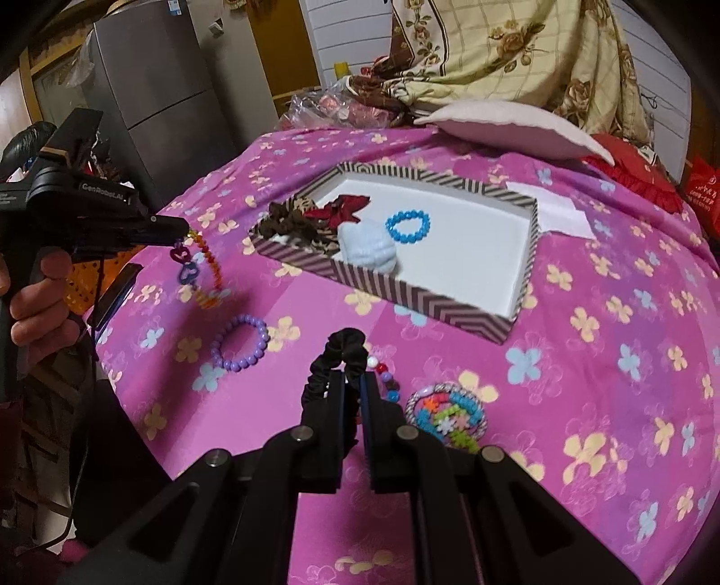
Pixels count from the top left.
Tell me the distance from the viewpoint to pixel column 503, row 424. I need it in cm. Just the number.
17.2

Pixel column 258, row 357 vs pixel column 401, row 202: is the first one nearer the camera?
Yes

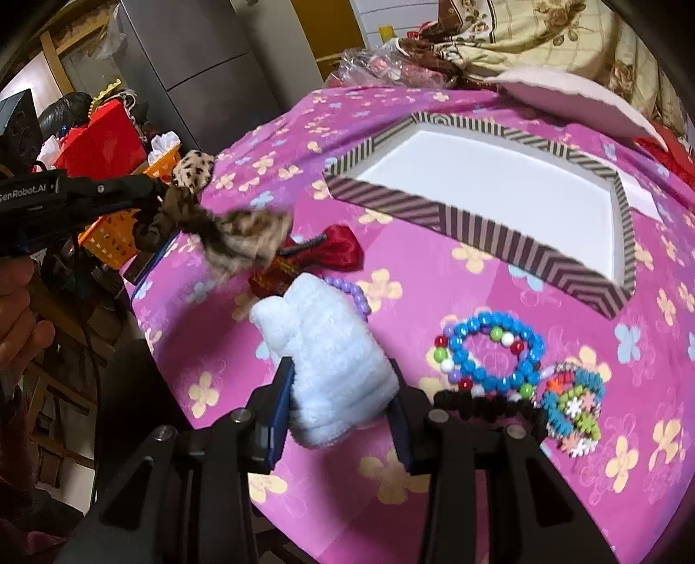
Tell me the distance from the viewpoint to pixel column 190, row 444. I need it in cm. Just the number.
6.4

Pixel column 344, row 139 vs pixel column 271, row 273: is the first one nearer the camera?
No

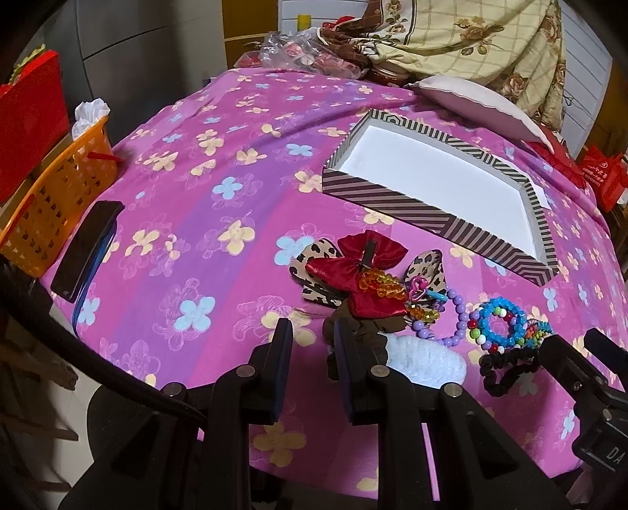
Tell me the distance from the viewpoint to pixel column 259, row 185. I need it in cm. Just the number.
28.3

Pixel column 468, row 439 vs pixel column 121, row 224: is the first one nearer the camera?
Yes

